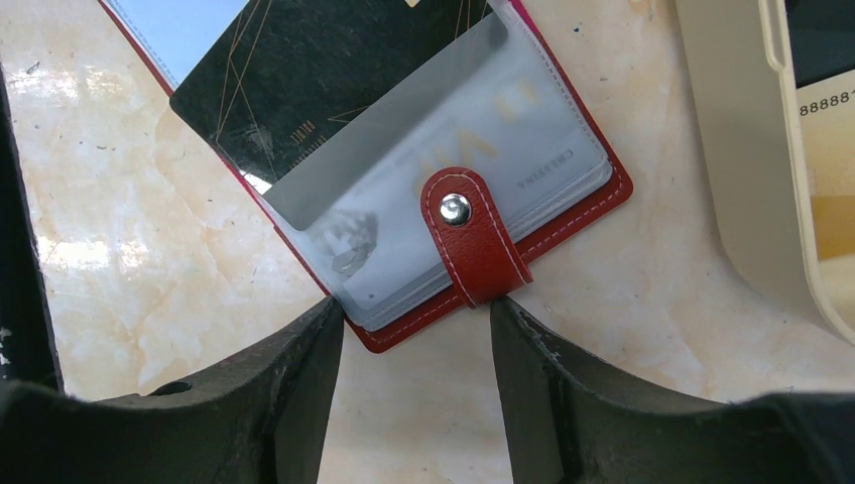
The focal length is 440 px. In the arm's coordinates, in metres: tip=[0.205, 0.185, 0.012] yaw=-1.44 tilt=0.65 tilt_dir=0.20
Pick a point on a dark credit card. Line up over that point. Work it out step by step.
Dark credit card: pixel (307, 59)
Where the gripper would land: (416, 305)
Error right in the picture ≈ -0.029 m
Error up in the picture ≈ 0.075 m
Picture right, in the arm's axes = (cos(yaw), sin(yaw)) = (cos(-1.44), sin(-1.44)) = (0.130, -0.991)
Picture up, in the arm's axes = (-sin(yaw), cos(yaw)) = (0.991, 0.130)
Move = error right * picture right + error up * picture up = -0.029 * (0.130, -0.991) + 0.075 * (0.991, 0.130) = (0.071, 0.038) m
New position = tip + move = (0.205, 0.185) + (0.071, 0.038) = (0.276, 0.223) m
Distance to move = sqrt(0.071^2 + 0.038^2) = 0.081 m
Lined up to begin with (within 0.02 m)? 0.081 >= 0.02, so no
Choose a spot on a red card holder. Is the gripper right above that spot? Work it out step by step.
Red card holder: pixel (613, 194)
Where the gripper would land: (416, 305)
Error right in the picture ≈ 0.061 m
Error up in the picture ≈ 0.039 m
Picture right, in the arm's axes = (cos(yaw), sin(yaw)) = (cos(-1.44), sin(-1.44)) = (0.130, -0.991)
Picture up, in the arm's axes = (-sin(yaw), cos(yaw)) = (0.991, 0.130)
Move = error right * picture right + error up * picture up = 0.061 * (0.130, -0.991) + 0.039 * (0.991, 0.130) = (0.047, -0.055) m
New position = tip + move = (0.205, 0.185) + (0.047, -0.055) = (0.252, 0.130) m
Distance to move = sqrt(0.047^2 + (-0.055)^2) = 0.072 m
Lined up (within 0.02 m)? 0.072 >= 0.02, so no
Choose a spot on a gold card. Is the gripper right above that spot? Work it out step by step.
Gold card: pixel (827, 98)
Where the gripper would land: (416, 305)
Error right in the picture ≈ 0.110 m
Error up in the picture ≈ 0.066 m
Picture right, in the arm's axes = (cos(yaw), sin(yaw)) = (cos(-1.44), sin(-1.44)) = (0.130, -0.991)
Picture up, in the arm's axes = (-sin(yaw), cos(yaw)) = (0.991, 0.130)
Move = error right * picture right + error up * picture up = 0.110 * (0.130, -0.991) + 0.066 * (0.991, 0.130) = (0.080, -0.100) m
New position = tip + move = (0.205, 0.185) + (0.080, -0.100) = (0.285, 0.085) m
Distance to move = sqrt(0.080^2 + (-0.100)^2) = 0.128 m
Lined up (within 0.02 m)? 0.128 >= 0.02, so no
